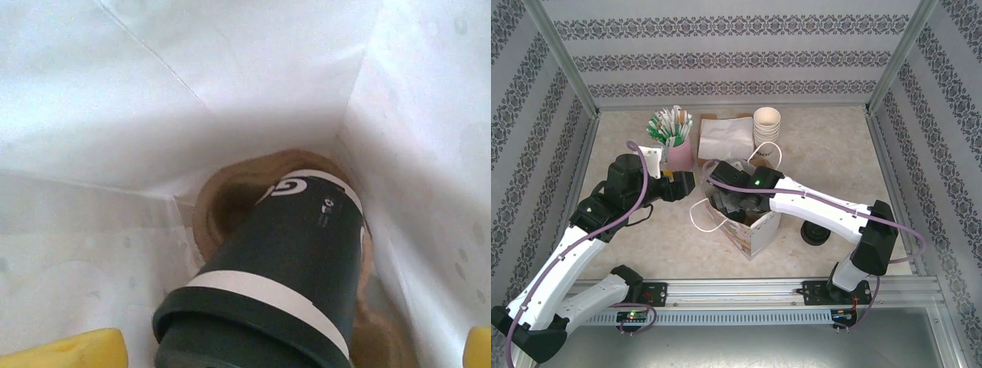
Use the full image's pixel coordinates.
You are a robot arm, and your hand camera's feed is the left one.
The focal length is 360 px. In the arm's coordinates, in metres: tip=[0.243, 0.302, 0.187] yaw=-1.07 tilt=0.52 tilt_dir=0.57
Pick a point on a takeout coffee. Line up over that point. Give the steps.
Takeout coffee: at (276, 289)
Going straight down, the gripper lands at: (298, 319)
Offset right in the picture ≈ -0.008 m
Offset up in the picture ≈ 0.009 m
Picture right, in the arm's axes = (cos(yaw), sin(yaw)) = (cos(-1.07), sin(-1.07)) = (0.480, -0.877)
Picture up, in the arm's axes = (-sin(yaw), cos(yaw)) = (0.877, 0.480)
Move = offset right · picture right + offset up · picture up = -0.008 · (0.480, -0.877) + 0.009 · (0.877, 0.480) = (0.004, 0.011) m
Goal = tip + move = (0.243, 0.302) + (0.004, 0.011) = (0.247, 0.313) m
Length of the move = √(0.004² + 0.011²) = 0.012 m
Lined up to begin with (within 0.02 m)? 0.012 < 0.02, so yes
